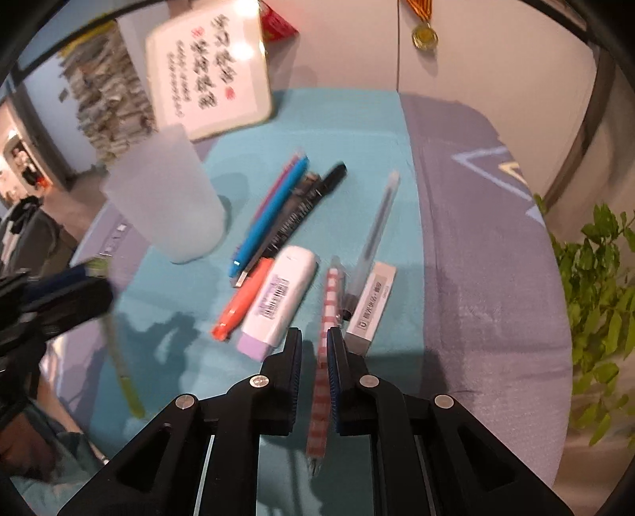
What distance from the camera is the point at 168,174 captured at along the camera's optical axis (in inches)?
5.10

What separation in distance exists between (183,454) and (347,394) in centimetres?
5.5

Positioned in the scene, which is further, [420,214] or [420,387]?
[420,214]

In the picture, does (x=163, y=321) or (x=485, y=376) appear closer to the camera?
(x=485, y=376)

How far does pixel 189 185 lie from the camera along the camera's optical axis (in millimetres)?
148

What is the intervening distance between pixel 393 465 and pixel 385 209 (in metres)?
0.185

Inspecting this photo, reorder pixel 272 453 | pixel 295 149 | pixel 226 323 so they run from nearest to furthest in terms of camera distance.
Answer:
pixel 272 453
pixel 226 323
pixel 295 149

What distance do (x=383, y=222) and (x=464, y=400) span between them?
5.67 inches

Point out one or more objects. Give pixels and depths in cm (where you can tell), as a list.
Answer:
- orange marker (238, 306): 15.4 cm
- checked pen (324, 381)
- eraser (371, 306): 14.4 cm
- white case (280, 298): 14.5 cm

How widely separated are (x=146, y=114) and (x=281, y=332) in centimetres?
112.1

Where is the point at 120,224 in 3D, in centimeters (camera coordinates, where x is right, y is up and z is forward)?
(-25.0, 5.9, 23.5)

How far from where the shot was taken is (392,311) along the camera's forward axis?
151 millimetres

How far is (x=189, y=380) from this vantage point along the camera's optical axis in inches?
5.47

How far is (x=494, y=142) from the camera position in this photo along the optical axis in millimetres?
240

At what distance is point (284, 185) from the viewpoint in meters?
0.207

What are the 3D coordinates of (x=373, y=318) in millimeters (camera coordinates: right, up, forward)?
(34, -28, 140)

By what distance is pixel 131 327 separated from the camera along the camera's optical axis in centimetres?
16.2

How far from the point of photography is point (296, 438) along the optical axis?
11.7 cm
